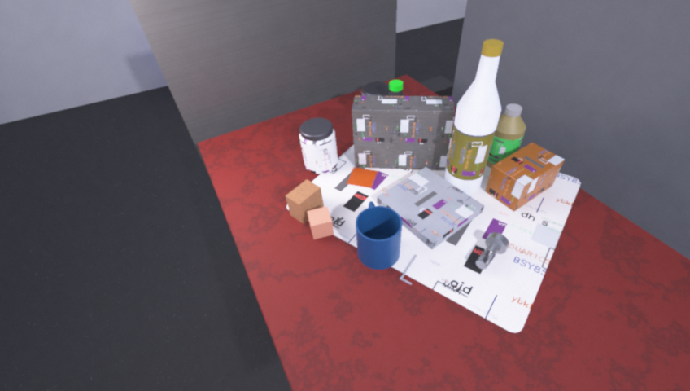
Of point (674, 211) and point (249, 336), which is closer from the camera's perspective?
point (674, 211)

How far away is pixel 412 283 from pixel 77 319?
1518 millimetres

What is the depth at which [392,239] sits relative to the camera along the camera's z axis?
0.576 meters

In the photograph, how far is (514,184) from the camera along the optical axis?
0.670 metres

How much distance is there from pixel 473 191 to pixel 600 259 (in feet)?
0.811

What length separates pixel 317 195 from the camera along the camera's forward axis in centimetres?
71.1

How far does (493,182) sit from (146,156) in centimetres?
217.3

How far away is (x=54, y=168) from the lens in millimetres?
2200

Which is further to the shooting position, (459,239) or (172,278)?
(172,278)

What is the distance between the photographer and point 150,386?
1.244 metres

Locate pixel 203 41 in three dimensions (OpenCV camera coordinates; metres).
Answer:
(-0.355, -0.385, 0.883)

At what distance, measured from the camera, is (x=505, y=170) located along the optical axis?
0.683 meters

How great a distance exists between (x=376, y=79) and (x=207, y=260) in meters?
1.090

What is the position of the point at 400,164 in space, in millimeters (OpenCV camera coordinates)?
(127, -70, 807)

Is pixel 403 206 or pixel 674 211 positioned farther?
pixel 674 211

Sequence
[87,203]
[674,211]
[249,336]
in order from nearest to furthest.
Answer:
[674,211] → [249,336] → [87,203]

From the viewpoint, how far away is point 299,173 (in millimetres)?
832

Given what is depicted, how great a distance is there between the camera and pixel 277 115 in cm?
110.9

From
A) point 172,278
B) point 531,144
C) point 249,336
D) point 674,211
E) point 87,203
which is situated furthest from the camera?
point 87,203

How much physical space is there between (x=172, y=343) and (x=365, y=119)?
1.182m

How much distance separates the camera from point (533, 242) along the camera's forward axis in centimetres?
64.8

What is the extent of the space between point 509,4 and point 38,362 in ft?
6.600

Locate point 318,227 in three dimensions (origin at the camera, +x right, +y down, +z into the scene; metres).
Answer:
(-0.050, 0.061, 0.667)
